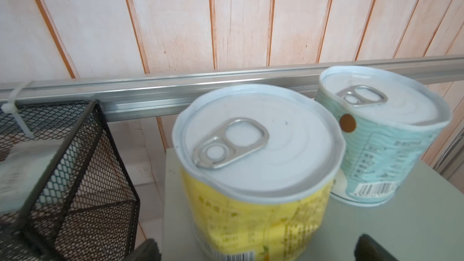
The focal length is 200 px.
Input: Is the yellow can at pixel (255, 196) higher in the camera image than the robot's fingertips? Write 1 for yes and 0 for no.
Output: 1
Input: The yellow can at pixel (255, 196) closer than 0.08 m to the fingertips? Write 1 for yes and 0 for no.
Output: 1
